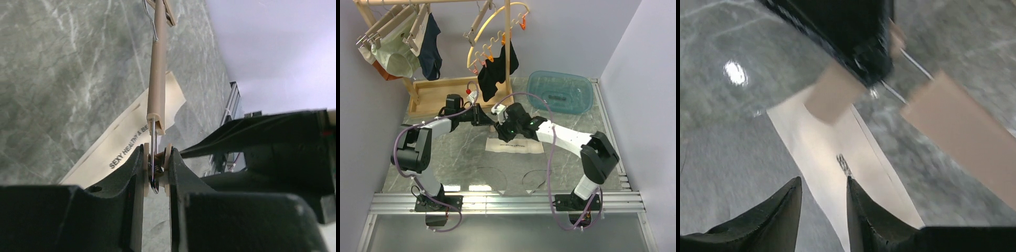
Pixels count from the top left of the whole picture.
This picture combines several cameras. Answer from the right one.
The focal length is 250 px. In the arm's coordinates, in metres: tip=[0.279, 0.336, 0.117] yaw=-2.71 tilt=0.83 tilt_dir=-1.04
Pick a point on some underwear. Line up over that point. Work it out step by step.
Underwear: pixel (827, 148)
Where the gripper would land: (839, 166)
Gap right in the image: about -0.013 m
Gap up in the image: about 0.018 m
Image right, in the arm's axes = (cos(yaw), sin(yaw)) = (cos(-2.71), sin(-2.71)) = (-0.908, -0.418)
Image up, in the arm's axes = (-sin(yaw), cos(yaw)) = (0.418, -0.908)
Move = gap right * image right + gap up * image up = -0.013 * (-0.908, -0.418) + 0.018 * (0.418, -0.908) = (0.019, -0.011) m
New position = tip + move = (0.279, 0.336) + (0.019, -0.011) = (0.298, 0.325) m
Length of the move = sqrt(0.019^2 + (-0.011)^2) = 0.022 m
Already lined up (within 0.02 m)? 0.022 >= 0.02, so no
